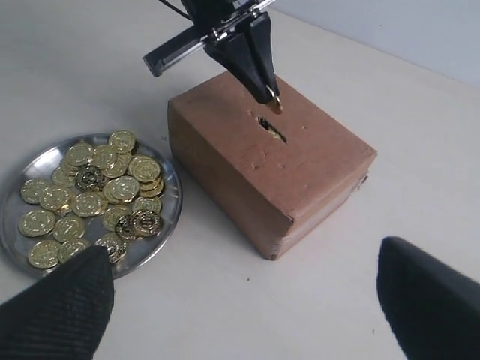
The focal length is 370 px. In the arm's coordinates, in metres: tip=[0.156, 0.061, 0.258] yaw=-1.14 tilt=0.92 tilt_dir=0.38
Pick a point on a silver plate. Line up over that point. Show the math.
Silver plate: at (17, 245)
Spot straight below the gripper: (210, 355)
Error right in the picture: about -0.213 m
Error up in the picture: about 0.104 m
Picture right, in the arm's axes = (cos(yaw), sin(yaw)) = (cos(-1.14), sin(-1.14)) = (0.418, -0.909)
Picture up, in the arm's axes = (-sin(yaw), cos(yaw)) = (0.909, 0.418)
Move = error right * picture right + error up * picture up = -0.213 * (0.418, -0.909) + 0.104 * (0.909, 0.418) = (0.006, 0.237) m
Goal = tip + move = (0.156, 0.061) + (0.006, 0.237) = (0.162, 0.298) m
Length of the move = sqrt(0.006^2 + 0.237^2) = 0.237 m
Lined up before the move (within 0.02 m)? 0.237 >= 0.02, so no
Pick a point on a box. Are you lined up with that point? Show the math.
Box: at (279, 172)
Spot straight below the gripper: (210, 355)
Error right in the picture: about 0.057 m
Error up in the picture: about 0.152 m
Picture right, in the arm's axes = (cos(yaw), sin(yaw)) = (cos(-1.14), sin(-1.14)) = (0.418, -0.909)
Picture up, in the arm's axes = (-sin(yaw), cos(yaw)) = (0.909, 0.418)
Move = error right * picture right + error up * picture up = 0.057 * (0.418, -0.909) + 0.152 * (0.909, 0.418) = (0.162, 0.012) m
Goal = tip + move = (0.156, 0.061) + (0.162, 0.012) = (0.318, 0.073) m
Length of the move = sqrt(0.162^2 + 0.012^2) = 0.162 m
Lined up (within 0.02 m)? 0.162 >= 0.02, so no
